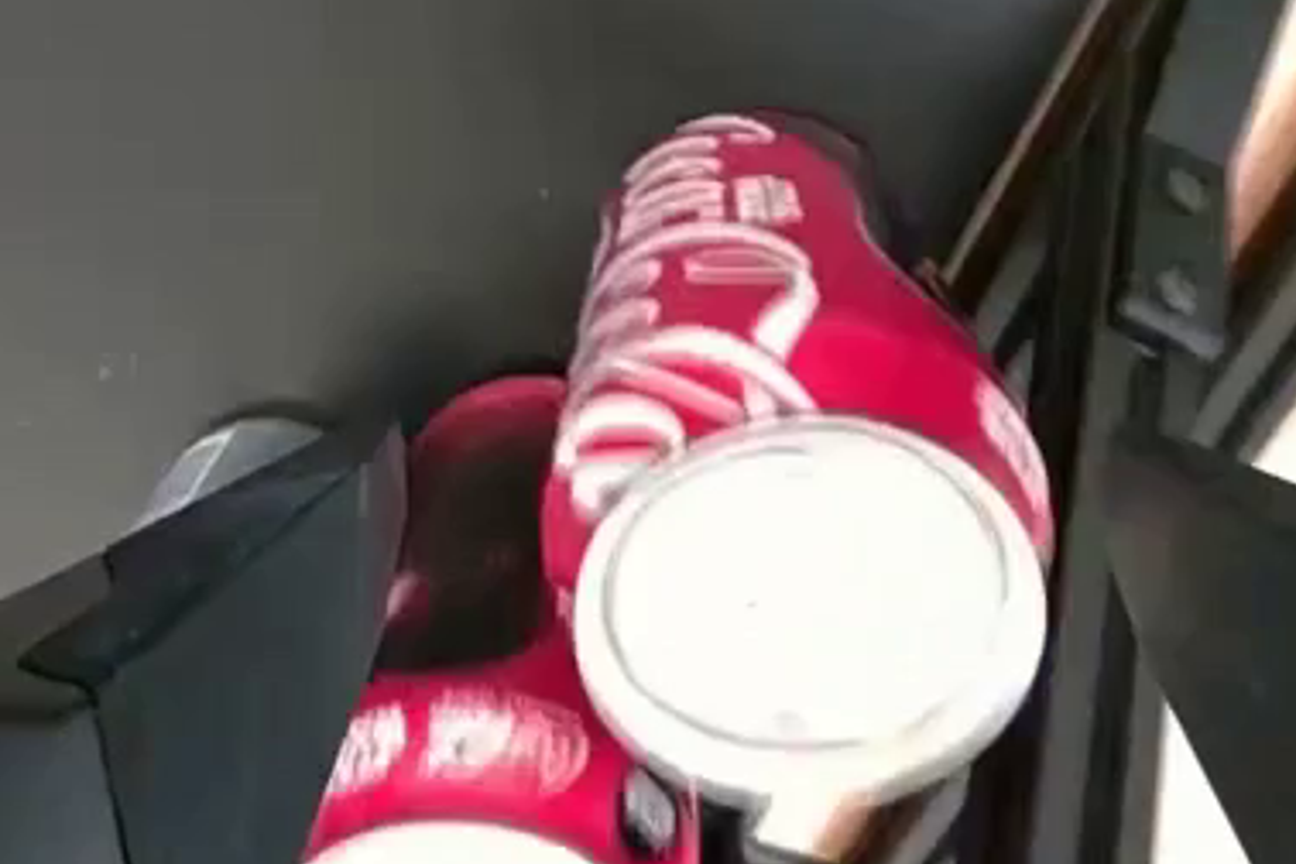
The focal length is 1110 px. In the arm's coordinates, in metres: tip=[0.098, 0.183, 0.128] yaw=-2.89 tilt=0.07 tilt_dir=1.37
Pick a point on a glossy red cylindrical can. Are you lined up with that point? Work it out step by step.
Glossy red cylindrical can: pixel (804, 512)
Where the gripper would land: (743, 316)
Gap right in the image: about 0.007 m
Gap up in the image: about -0.017 m
Image right, in the arm's axes = (cos(yaw), sin(yaw)) = (cos(-2.89), sin(-2.89)) = (-0.969, -0.249)
Image up, in the arm's axes = (-sin(yaw), cos(yaw)) = (0.249, -0.969)
Move = gap right * image right + gap up * image up = 0.007 * (-0.969, -0.249) + (-0.017) * (0.249, -0.969) = (-0.011, 0.015) m
Target = tip + move = (0.098, 0.183) + (-0.011, 0.015) = (0.087, 0.198) m
Distance to move = sqrt((-0.011)^2 + 0.015^2) = 0.019 m
Lined up (within 0.02 m)? 0.019 < 0.02, so yes
